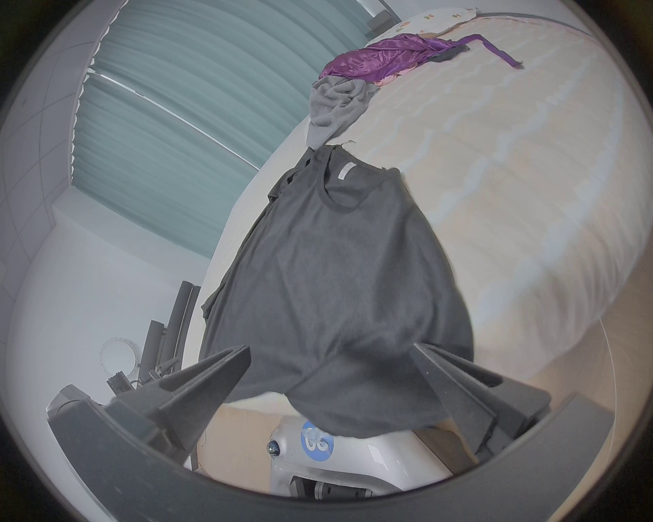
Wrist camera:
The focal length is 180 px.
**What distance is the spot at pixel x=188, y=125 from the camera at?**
106.6 cm

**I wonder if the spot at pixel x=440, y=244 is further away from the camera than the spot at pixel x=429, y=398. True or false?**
True

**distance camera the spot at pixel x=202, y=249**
226.1 cm

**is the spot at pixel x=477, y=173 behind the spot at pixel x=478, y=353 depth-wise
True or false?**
True

